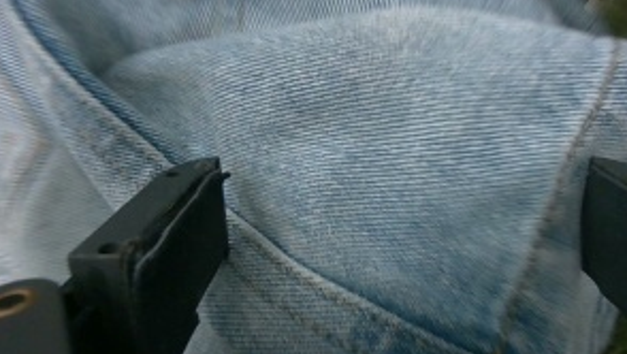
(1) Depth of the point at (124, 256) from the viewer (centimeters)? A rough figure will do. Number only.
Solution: 7
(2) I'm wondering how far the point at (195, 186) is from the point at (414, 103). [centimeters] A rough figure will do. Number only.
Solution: 5
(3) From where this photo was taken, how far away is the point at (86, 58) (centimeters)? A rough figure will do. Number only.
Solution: 16
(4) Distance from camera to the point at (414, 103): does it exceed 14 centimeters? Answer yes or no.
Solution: No.
